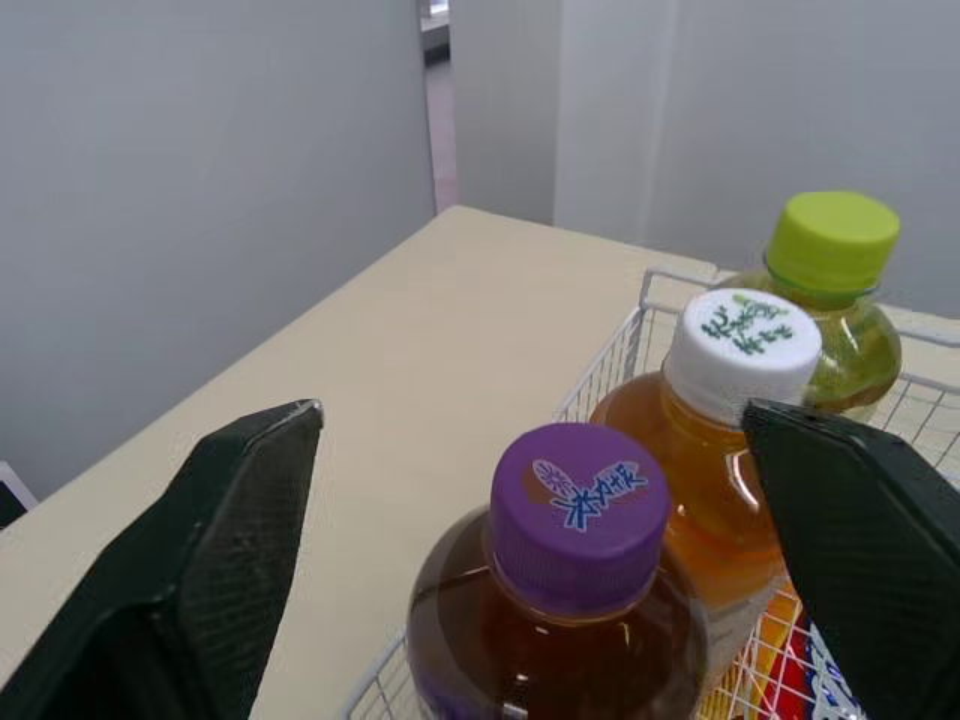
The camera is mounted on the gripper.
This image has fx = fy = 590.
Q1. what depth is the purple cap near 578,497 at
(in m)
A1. Around 0.093 m.

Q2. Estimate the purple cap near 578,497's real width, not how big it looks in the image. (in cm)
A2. Around 2.8 cm.

